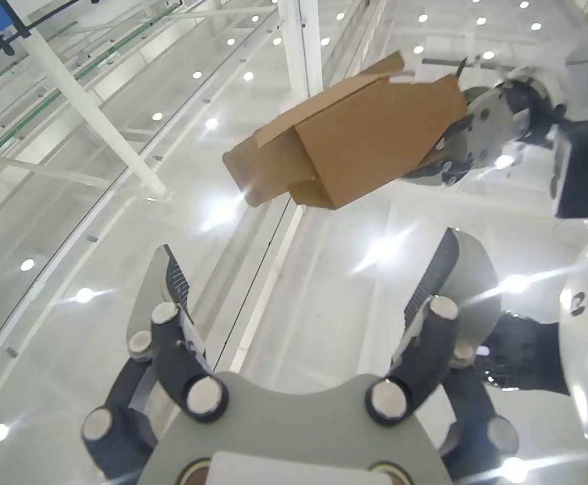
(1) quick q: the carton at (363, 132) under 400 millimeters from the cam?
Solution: Yes
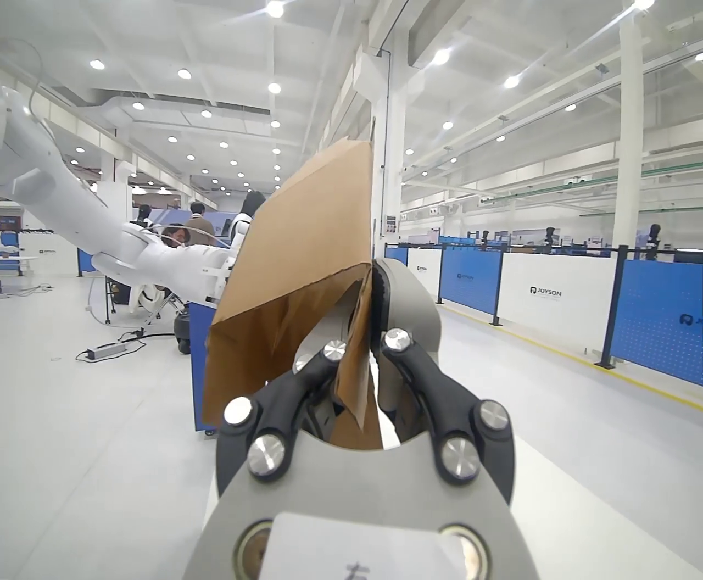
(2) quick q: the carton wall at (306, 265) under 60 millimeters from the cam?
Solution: No
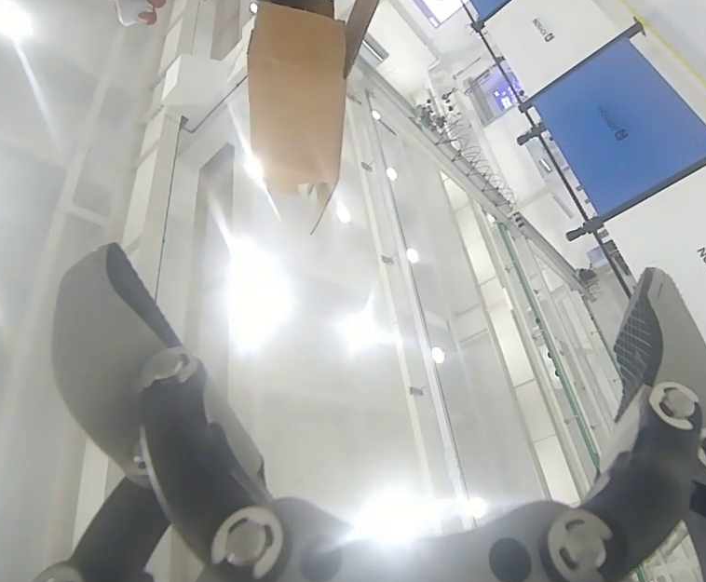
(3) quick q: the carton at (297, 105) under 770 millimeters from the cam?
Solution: Yes
